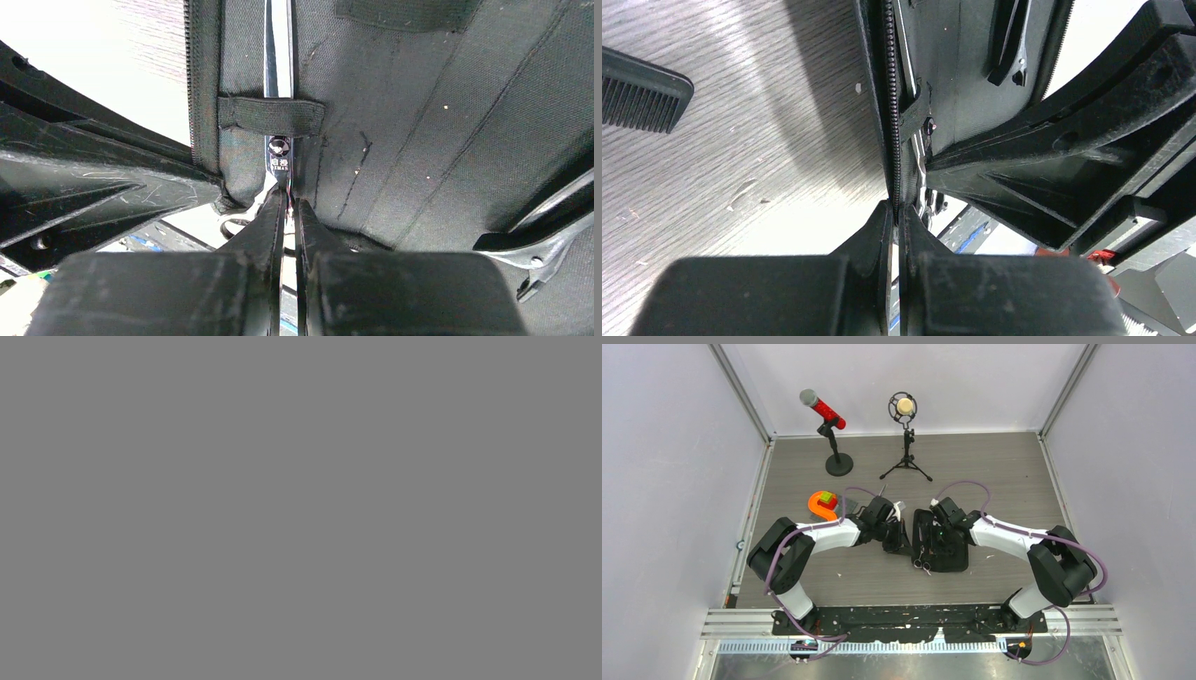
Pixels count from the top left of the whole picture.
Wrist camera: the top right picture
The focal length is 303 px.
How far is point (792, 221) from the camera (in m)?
0.159
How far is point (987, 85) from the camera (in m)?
0.228
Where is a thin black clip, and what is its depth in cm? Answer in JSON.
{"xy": [1008, 42], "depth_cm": 20.4}
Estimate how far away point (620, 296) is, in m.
0.114
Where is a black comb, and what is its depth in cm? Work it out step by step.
Location: (644, 91)
Edge pixels: (639, 129), (648, 62)
Apparent span = √((648 − 639)² + (129 − 62)²) = 68 px
Real span ≈ 2.1 cm
Distance from the camera = focal length × real span / apparent span = 303 × 2.1 / 68 = 9.4 cm
